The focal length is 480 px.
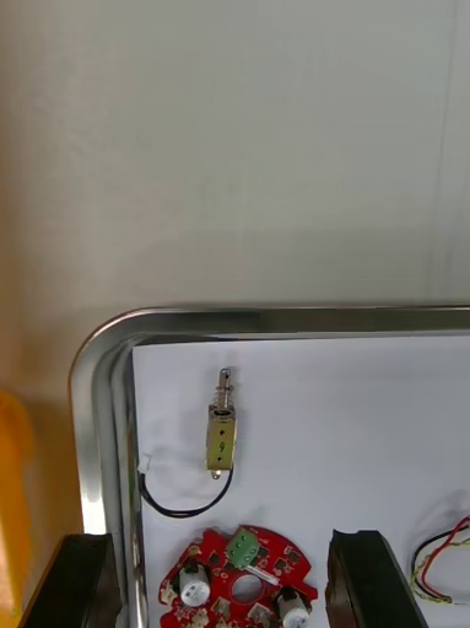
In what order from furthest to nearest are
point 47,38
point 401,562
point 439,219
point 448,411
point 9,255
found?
1. point 401,562
2. point 448,411
3. point 439,219
4. point 9,255
5. point 47,38

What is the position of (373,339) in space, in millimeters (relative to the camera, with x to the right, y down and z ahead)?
(72, 13, 252)

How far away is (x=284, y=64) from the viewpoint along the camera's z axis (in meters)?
0.21

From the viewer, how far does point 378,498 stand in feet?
0.91

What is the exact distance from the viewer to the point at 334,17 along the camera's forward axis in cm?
21.1

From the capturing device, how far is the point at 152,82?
8.24 inches

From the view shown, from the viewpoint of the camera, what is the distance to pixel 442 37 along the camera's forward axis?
21.9cm

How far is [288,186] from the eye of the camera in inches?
8.96

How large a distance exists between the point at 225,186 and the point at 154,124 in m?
0.04

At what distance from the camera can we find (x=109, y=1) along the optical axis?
19.9cm

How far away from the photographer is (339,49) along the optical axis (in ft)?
0.70

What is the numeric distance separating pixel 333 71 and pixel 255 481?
20.9 cm

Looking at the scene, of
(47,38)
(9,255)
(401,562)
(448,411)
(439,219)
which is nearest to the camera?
(47,38)

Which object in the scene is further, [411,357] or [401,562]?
[401,562]

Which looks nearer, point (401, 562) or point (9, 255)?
point (9, 255)

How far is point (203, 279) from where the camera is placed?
9.22 inches

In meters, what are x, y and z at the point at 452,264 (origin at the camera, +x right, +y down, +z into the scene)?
(0.111, -0.025, 0.248)

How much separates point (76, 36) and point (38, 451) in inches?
7.76

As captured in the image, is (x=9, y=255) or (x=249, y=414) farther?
(x=249, y=414)

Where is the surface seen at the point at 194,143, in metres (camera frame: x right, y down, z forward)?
(-0.018, -0.077, 0.218)

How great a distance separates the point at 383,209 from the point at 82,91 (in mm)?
148

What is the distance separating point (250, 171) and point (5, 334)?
0.461 feet

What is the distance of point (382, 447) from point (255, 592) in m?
0.11
